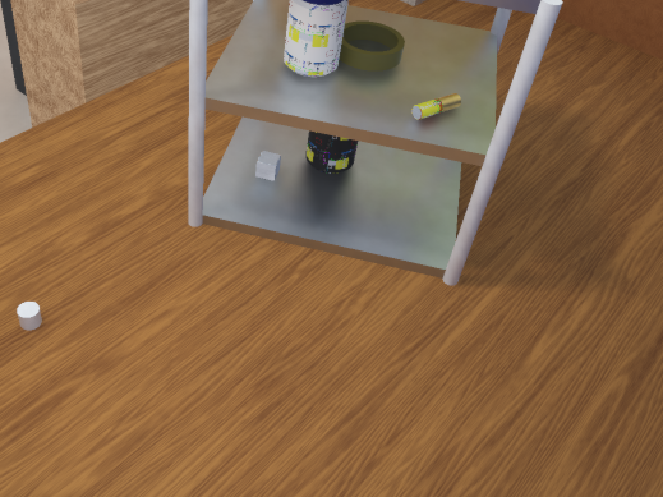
1. Work out how far the cylinder near (30,316) is from the camera's viewpoint. Report lengths in meters. Return JSON.
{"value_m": 0.840}
2. Need depth of the point at (478,96) from the camera. Report lengths in meters. Return JSON.
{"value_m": 0.960}
3. Assess if the point at (174,395) is at a larger distance from the camera than the point at (252,159). Return JSON.
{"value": false}
